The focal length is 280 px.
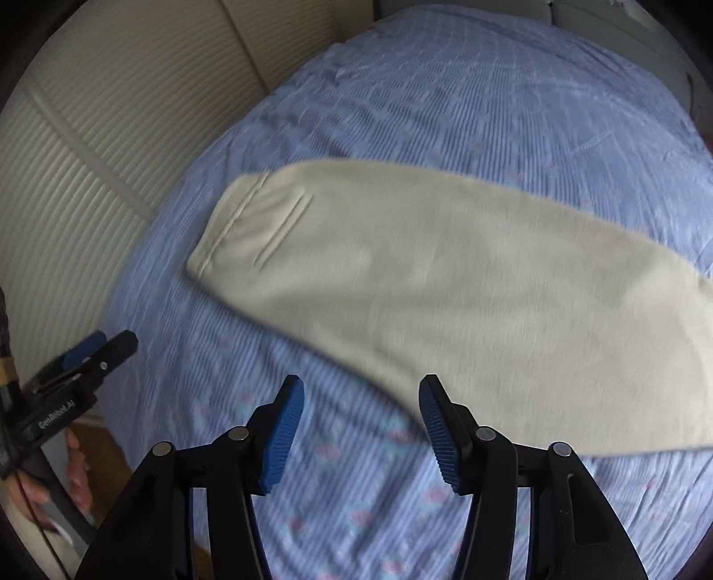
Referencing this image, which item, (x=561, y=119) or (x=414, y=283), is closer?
(x=414, y=283)

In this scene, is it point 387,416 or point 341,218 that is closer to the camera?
point 387,416

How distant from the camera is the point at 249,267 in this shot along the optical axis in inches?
10.34

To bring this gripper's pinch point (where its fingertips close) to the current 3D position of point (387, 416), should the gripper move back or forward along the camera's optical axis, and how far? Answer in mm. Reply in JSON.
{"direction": "forward", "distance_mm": 87}

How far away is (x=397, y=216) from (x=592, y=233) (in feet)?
0.717

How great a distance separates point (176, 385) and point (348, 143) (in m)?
0.400

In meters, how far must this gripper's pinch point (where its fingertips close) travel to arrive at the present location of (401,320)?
0.100

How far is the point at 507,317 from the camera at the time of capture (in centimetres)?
20.3

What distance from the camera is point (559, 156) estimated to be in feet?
0.860

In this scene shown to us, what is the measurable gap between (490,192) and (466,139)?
11.5 cm

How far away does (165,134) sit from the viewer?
72.1 centimetres

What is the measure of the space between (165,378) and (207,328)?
0.099 metres

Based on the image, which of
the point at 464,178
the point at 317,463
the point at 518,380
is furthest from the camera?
the point at 464,178

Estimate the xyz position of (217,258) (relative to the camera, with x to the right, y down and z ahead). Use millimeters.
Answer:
(-159, -54, 274)

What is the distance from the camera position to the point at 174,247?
36.1cm

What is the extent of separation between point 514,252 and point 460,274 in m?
0.060

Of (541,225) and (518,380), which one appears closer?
(518,380)

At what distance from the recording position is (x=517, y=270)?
0.215 metres

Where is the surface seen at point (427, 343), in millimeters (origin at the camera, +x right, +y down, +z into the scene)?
(52, 29, 210)

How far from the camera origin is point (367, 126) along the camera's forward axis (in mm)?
354

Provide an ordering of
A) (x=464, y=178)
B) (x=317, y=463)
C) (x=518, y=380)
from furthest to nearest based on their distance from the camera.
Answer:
(x=464, y=178) > (x=317, y=463) > (x=518, y=380)

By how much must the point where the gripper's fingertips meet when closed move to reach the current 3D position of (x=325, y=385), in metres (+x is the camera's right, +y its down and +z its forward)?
(-0.032, 0.034, 0.107)

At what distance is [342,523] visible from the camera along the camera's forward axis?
19.0cm

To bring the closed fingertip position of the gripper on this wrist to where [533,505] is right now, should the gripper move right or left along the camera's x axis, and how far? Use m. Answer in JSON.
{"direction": "right", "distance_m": 0.051}

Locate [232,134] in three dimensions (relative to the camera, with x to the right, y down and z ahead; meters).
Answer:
(-0.281, -0.378, 0.472)

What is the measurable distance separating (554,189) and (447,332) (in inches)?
9.18

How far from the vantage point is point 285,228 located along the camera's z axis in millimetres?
273
